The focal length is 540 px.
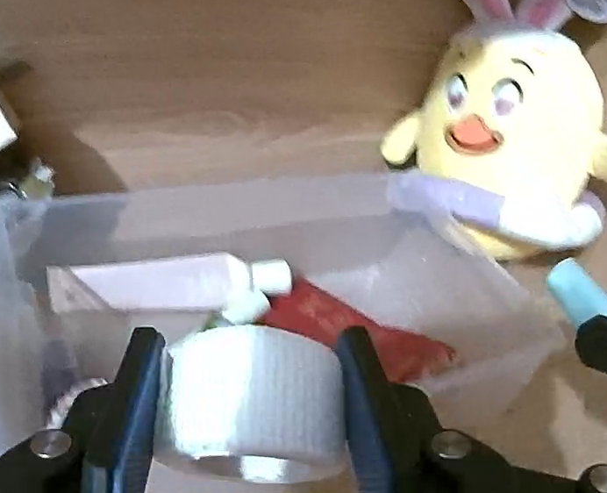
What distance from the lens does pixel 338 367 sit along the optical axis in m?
0.108

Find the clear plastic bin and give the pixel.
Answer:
(42,254)

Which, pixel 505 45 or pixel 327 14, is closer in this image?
pixel 505 45

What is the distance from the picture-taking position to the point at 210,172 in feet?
1.365

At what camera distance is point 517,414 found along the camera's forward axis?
29.6 cm

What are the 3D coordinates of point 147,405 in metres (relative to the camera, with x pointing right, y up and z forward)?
(-0.028, -0.029, 0.092)

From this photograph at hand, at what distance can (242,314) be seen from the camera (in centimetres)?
31.2

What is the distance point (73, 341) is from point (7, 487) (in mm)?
238

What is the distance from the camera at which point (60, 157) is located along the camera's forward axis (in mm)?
356

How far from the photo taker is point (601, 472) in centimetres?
6.9

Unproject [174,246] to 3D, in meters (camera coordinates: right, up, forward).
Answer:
(-0.075, 0.000, 0.306)

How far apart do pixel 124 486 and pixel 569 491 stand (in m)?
0.068

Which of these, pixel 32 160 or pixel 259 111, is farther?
pixel 259 111

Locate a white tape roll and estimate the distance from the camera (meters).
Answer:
(251, 401), 0.096 meters

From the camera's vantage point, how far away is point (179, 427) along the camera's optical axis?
9.5 cm

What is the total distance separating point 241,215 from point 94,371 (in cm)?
12.3

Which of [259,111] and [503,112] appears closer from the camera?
[503,112]

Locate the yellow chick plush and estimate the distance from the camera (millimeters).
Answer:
[516, 139], 342 millimeters

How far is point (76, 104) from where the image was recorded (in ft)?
1.115

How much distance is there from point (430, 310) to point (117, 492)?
290 millimetres
